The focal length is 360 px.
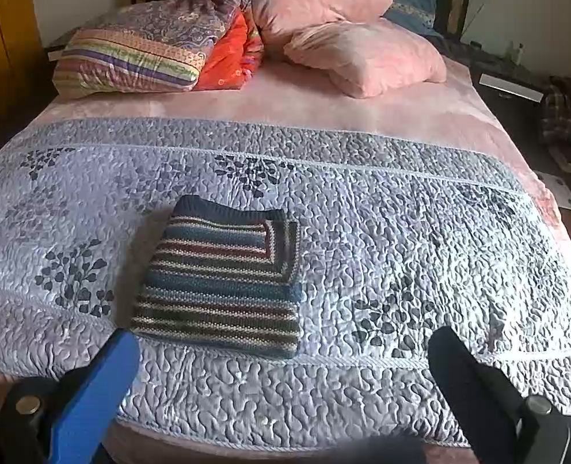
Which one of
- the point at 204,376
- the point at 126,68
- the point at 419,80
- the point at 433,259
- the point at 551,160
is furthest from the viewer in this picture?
the point at 551,160

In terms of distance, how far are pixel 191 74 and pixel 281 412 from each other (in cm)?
89.4

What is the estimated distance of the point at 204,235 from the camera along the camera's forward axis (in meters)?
0.672

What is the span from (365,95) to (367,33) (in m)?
0.234

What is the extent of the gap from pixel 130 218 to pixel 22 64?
7.162 ft

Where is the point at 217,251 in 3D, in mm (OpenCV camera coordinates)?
(-126, 37, 653)

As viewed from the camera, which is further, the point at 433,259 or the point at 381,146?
the point at 381,146

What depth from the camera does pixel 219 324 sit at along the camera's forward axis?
0.574m

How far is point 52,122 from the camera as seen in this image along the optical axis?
3.098 feet

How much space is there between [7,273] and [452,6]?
221.7 centimetres

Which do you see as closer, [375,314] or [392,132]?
[375,314]

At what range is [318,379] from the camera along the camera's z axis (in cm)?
53.2

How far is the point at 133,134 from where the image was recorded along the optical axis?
0.904 m

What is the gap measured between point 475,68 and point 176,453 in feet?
6.293

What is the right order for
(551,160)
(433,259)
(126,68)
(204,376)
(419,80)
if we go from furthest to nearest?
(551,160)
(419,80)
(126,68)
(433,259)
(204,376)

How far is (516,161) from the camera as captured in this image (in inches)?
38.05

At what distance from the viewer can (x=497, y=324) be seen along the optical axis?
59.5 centimetres

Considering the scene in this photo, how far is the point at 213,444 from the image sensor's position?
0.460 m

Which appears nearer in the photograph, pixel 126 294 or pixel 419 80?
pixel 126 294

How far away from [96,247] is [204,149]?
372mm

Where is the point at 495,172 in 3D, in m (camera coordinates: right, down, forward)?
(0.618, -0.177, 0.899)

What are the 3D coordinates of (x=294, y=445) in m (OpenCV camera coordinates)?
(0.014, 0.320, 0.461)

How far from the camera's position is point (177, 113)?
0.979m
